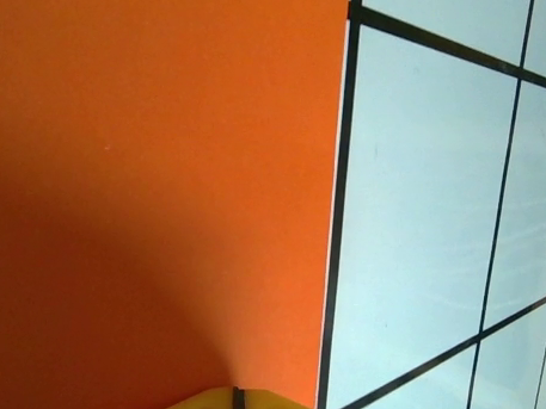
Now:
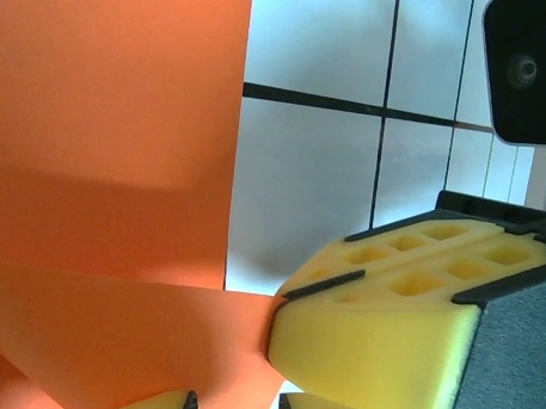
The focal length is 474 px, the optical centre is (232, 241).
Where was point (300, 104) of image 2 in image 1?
[429, 47]
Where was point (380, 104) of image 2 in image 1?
[516, 62]
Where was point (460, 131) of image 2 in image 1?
out of view
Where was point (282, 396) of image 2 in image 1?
on the gripper
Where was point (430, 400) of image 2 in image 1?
out of view
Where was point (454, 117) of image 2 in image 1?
out of view
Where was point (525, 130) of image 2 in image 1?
out of view
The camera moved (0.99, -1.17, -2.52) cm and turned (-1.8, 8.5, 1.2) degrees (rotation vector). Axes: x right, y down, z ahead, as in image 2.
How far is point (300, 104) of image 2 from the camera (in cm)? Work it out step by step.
In image 1: (429, 47)
Lens distortion: small
With the camera's turn undone = (429, 47) rotated by (1.8, -8.5, -1.2) degrees = (349, 36)
Shift in y = 36 − 104 = -68 px
Pixels from centre = 36 − 241 = -205 px
Depth = (focal length × move down − pixels from centre × move ahead) / shift = (474 × (-1.17) − (-205) × (-2.52)) / (-68) = (-554.58 − 516.6) / (-68) = -1071.18 / (-68) = 15.8 cm
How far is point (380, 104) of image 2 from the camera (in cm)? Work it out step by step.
In image 1: (516, 62)
Lens distortion: small
With the camera's turn undone = (516, 62) rotated by (1.8, -8.5, -1.2) degrees = (427, 54)
Shift in y = 54 − 104 = -50 px
Pixels from centre = 54 − 241 = -187 px
Depth = (focal length × move down − pixels from centre × move ahead) / shift = (474 × (-1.17) − (-187) × (-2.52)) / (-50) = (-554.58 − 471.24) / (-50) = -1025.82 / (-50) = 20.5 cm
